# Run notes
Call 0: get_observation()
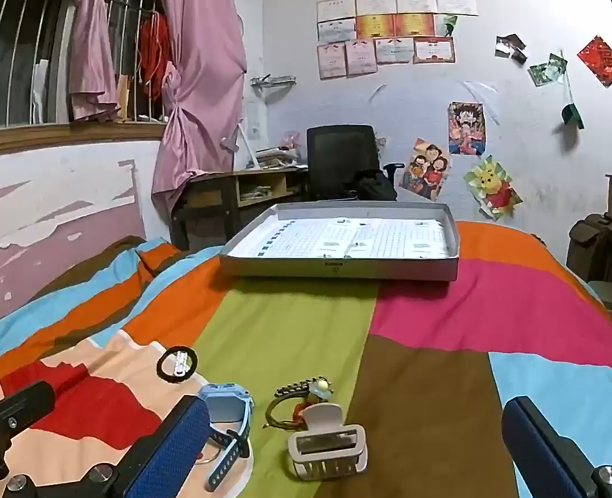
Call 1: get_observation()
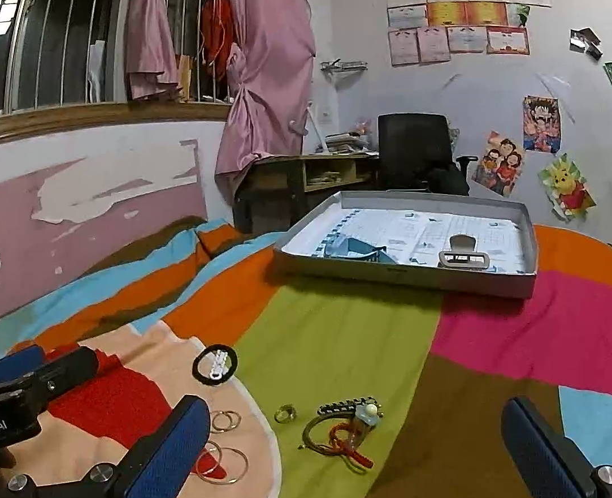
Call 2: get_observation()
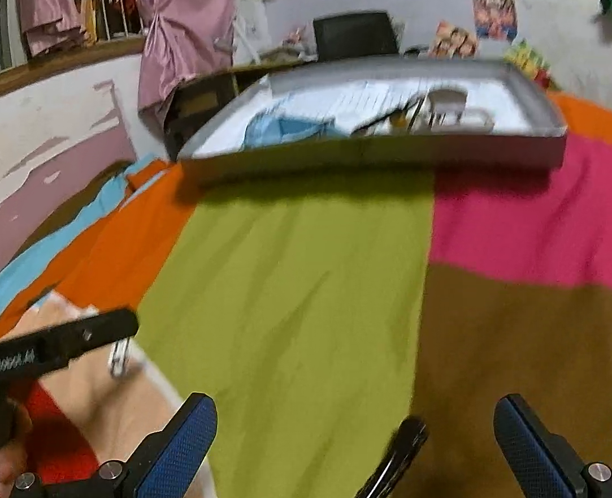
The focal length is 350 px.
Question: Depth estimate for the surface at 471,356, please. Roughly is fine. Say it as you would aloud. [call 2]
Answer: one hundred sixty-five millimetres

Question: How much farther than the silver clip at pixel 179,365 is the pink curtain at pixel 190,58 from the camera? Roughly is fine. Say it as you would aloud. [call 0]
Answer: one thousand one hundred seventy-five millimetres

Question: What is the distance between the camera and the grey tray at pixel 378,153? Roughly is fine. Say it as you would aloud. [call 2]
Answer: two hundred fifty-five millimetres

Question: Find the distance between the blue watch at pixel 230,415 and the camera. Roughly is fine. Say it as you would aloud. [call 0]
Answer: three hundred two millimetres

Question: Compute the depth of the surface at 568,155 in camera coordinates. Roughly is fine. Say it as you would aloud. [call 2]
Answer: two hundred thirty-five millimetres

